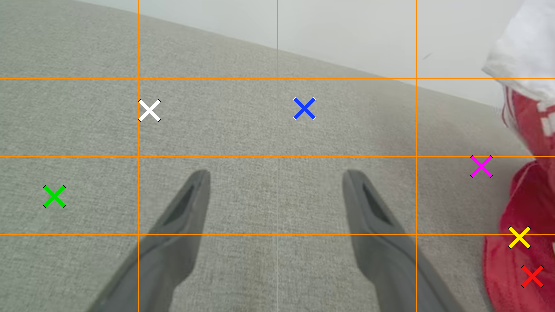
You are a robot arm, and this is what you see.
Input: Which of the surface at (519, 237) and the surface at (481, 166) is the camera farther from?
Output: surface at (481, 166)
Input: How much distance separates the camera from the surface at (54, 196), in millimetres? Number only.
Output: 176
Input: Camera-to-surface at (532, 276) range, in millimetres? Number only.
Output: 207
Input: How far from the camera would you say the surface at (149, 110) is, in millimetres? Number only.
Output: 243
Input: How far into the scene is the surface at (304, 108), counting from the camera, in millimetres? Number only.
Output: 297
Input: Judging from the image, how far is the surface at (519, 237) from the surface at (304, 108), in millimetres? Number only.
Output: 188
